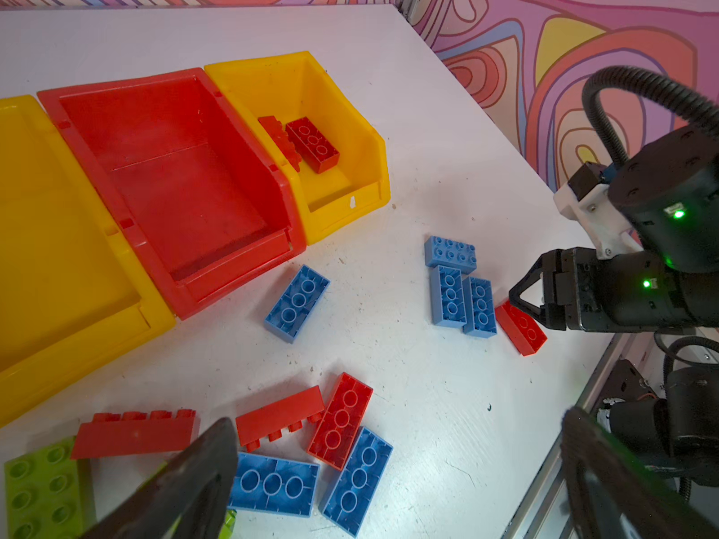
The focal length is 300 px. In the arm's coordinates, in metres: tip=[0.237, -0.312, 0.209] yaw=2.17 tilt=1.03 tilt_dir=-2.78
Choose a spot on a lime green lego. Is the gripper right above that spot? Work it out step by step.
Lime green lego: at (49, 485)
Spot straight below the gripper: (296, 446)
Offset right in the picture ≈ -0.150 m
Offset up in the picture ≈ -0.019 m
Picture right, in the arm's axes = (cos(yaw), sin(yaw)) = (cos(2.17), sin(2.17)) = (-0.564, 0.826)
Picture up, in the arm's axes = (-sin(yaw), cos(yaw)) = (-0.826, -0.564)
Move = offset right × picture right + offset up × picture up = -0.150 × (-0.564, 0.826) + (-0.019) × (-0.826, -0.564) = (0.100, -0.113) m
New position = tip + move = (0.237, -0.312) + (0.100, -0.113) = (0.337, -0.425) m
Length of the move = √(0.100² + (-0.113)²) = 0.151 m
Lined up (within 0.02 m)? 0.151 ≥ 0.02, so no
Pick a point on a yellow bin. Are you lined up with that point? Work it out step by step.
Yellow bin: at (55, 300)
Spot straight below the gripper: (296, 446)
Offset right in the picture ≈ -0.198 m
Offset up in the picture ≈ 0.095 m
Picture right, in the arm's axes = (cos(yaw), sin(yaw)) = (cos(2.17), sin(2.17)) = (-0.564, 0.826)
Picture up, in the arm's axes = (-sin(yaw), cos(yaw)) = (-0.826, -0.564)
Move = offset right × picture right + offset up × picture up = -0.198 × (-0.564, 0.826) + 0.095 × (-0.826, -0.564) = (0.033, -0.217) m
New position = tip + move = (0.237, -0.312) + (0.033, -0.217) = (0.270, -0.529) m
Length of the move = √(0.033² + (-0.217)²) = 0.219 m
Lined up (within 0.02 m)? 0.219 ≥ 0.02, so no
